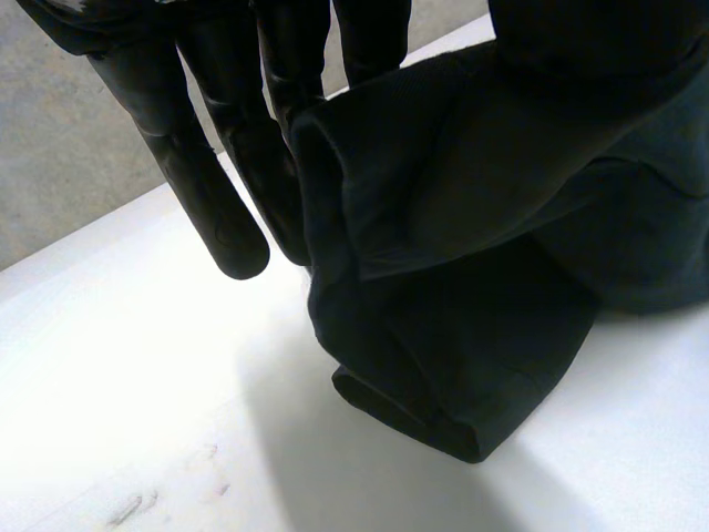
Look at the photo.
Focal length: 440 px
What's the length of the vector from the spot at x=212, y=329 to the spot at x=381, y=480?
A) 109mm B) 41mm C) 67mm D) 177mm
Answer:
D
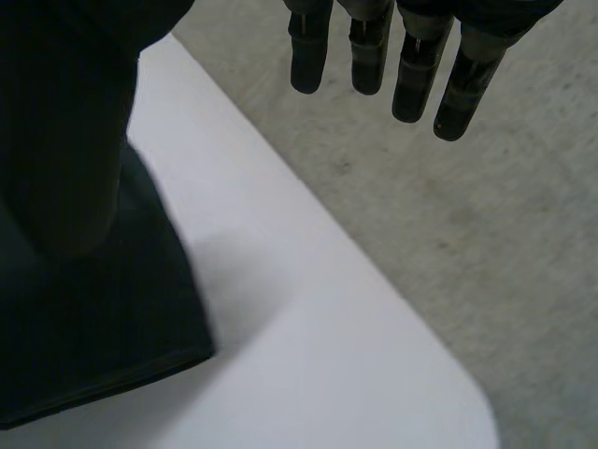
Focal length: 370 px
What's the length of the vector from the spot at x=299, y=296 to the spot at x=318, y=261?
A) 200mm B) 99mm
Answer:
B
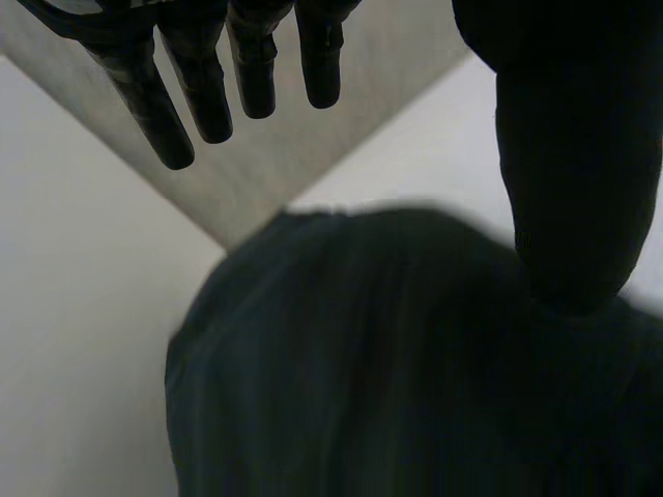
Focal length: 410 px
What's the length of the vector from the spot at x=393, y=100 to the spot at x=99, y=162?
A) 273mm B) 404mm
Answer:
B
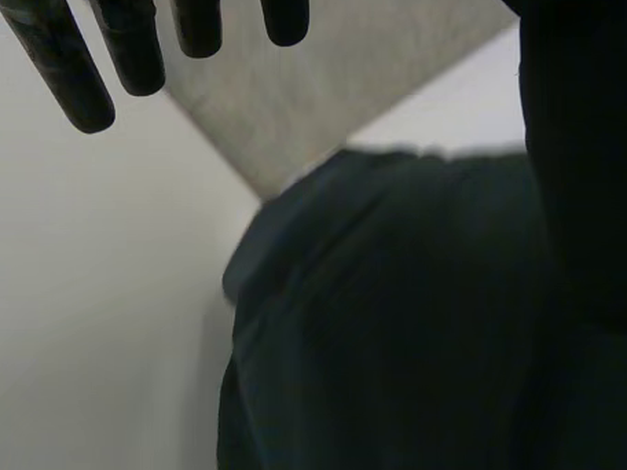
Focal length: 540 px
What's the length of the vector from the spot at x=330, y=55 to the spot at x=227, y=187?
A) 183mm B) 99mm
Answer:
A
